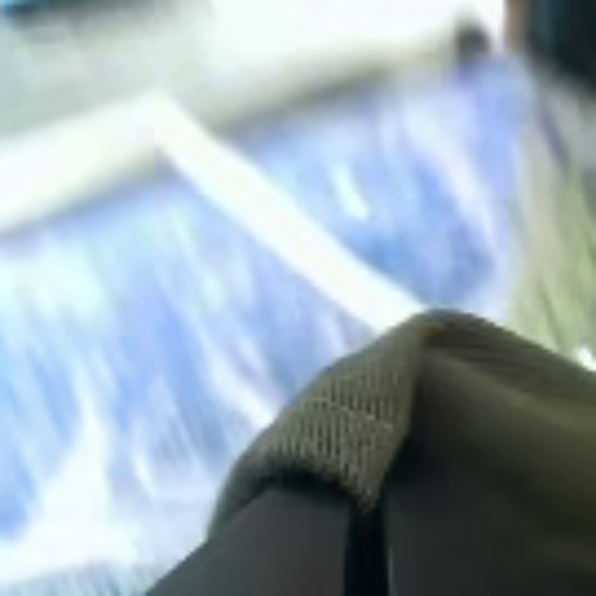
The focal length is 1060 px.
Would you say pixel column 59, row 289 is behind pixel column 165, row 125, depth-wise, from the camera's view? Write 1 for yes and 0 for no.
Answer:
0
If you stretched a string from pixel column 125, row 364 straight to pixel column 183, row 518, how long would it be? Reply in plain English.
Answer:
Pixel column 125, row 364 and pixel column 183, row 518 are 6.9 inches apart.
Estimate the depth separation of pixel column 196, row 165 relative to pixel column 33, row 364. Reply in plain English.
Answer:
Subtracting the depth of pixel column 33, row 364 from that of pixel column 196, row 165 gives 9.3 inches.
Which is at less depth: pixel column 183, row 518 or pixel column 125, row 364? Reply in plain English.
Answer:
Looking at pixel column 183, row 518 and pixel column 125, row 364, what sits nearer the lens is pixel column 183, row 518.
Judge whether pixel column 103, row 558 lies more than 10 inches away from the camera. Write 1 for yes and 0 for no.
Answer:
1
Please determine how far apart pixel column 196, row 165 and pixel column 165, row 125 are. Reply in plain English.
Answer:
The distance separating pixel column 196, row 165 and pixel column 165, row 125 is roughly 3.8 inches.
